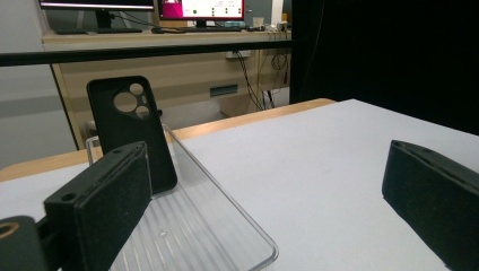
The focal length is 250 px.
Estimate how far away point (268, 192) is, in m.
0.332
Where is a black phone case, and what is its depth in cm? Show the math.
Location: (132, 130)
Edge pixels: (101, 142), (161, 128)
Span in the image = √((161 − 101)² + (142 − 128)²) = 62 px
Actual span ≈ 7.7 cm
Distance = focal length × actual span ÷ span in the image = 250 × 7.7 ÷ 62 = 31.0 cm
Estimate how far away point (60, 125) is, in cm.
121.3
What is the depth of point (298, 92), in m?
1.614
